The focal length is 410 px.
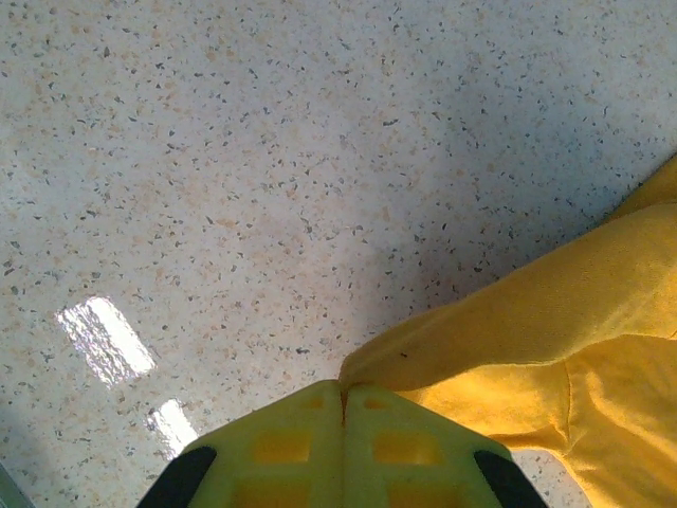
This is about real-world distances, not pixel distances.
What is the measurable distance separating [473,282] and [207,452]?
0.568 ft

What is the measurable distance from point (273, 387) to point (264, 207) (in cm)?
8.5

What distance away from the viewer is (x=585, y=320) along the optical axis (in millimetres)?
164

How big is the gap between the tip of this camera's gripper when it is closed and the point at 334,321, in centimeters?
10.6

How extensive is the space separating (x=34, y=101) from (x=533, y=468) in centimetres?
30.0

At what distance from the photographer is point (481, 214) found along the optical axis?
210 mm

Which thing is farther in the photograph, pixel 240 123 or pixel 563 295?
pixel 240 123

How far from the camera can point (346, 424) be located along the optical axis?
0.232 ft

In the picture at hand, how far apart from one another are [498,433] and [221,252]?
0.542 ft

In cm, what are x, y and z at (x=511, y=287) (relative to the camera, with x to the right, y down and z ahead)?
(6.6, 1.3, 15.6)

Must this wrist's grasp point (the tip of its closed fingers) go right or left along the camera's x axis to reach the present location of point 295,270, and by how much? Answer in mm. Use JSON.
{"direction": "left", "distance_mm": 22}

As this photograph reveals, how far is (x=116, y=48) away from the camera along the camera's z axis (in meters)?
0.18

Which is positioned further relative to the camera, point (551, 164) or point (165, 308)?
point (551, 164)

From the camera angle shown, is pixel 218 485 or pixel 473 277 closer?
pixel 218 485

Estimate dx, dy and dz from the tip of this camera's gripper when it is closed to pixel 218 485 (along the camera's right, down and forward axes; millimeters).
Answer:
(-18, -3, -38)

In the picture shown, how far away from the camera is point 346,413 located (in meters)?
0.07

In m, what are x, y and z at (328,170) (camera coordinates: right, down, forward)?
(-0.005, -0.039, 0.197)

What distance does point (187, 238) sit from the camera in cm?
18.8

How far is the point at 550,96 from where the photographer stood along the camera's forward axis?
0.21 metres

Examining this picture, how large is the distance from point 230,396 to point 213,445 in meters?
0.14

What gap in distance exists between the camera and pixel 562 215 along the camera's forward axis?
0.22 meters

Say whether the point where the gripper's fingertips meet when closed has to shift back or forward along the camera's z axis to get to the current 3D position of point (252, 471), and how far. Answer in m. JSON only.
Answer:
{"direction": "back", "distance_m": 0.034}

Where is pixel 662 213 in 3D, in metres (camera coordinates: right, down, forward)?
(0.147, -0.018, 0.185)

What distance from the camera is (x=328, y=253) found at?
0.20 metres

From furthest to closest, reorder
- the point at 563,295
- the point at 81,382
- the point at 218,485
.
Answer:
1. the point at 81,382
2. the point at 563,295
3. the point at 218,485

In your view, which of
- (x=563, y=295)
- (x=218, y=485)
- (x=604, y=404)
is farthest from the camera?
(x=604, y=404)
